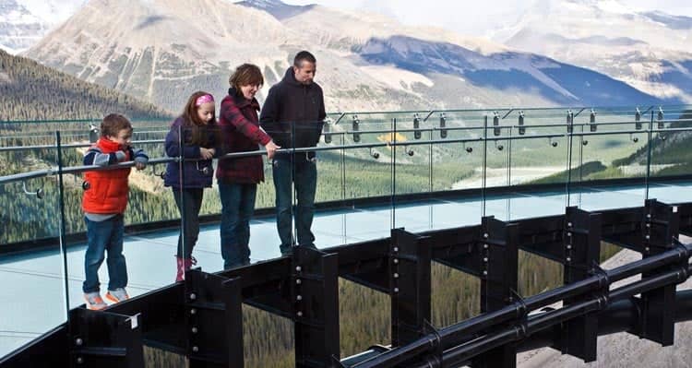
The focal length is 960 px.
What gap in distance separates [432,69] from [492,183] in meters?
65.8

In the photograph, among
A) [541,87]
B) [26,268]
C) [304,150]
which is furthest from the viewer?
[541,87]

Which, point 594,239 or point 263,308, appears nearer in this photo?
point 263,308

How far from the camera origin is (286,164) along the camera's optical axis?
8.67 m

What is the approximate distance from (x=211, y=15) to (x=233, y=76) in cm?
7351

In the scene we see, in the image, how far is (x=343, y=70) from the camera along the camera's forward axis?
71812 mm

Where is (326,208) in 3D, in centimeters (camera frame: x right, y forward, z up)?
(-19, 940, -24)

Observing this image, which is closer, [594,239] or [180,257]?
[180,257]

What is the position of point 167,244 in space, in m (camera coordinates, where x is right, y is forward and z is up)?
(-1.39, 7.47, -0.47)

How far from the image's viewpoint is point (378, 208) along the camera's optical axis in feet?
32.7

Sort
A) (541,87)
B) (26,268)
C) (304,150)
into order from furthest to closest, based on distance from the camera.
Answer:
(541,87) > (304,150) > (26,268)

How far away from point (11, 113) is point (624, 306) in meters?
48.1

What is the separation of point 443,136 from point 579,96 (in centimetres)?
6912

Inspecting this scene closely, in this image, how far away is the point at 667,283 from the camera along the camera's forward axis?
13.3 metres

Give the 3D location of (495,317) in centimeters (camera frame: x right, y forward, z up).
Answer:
(174, 1115, -155)

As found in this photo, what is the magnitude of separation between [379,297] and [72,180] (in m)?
6.57

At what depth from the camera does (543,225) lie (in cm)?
1198

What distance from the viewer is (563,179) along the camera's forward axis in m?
11.9

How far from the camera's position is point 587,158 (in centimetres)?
1179

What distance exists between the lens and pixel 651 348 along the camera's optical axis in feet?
84.5

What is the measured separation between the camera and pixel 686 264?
13562mm

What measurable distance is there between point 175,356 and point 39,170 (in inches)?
95.2

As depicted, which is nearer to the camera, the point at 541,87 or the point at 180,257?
the point at 180,257
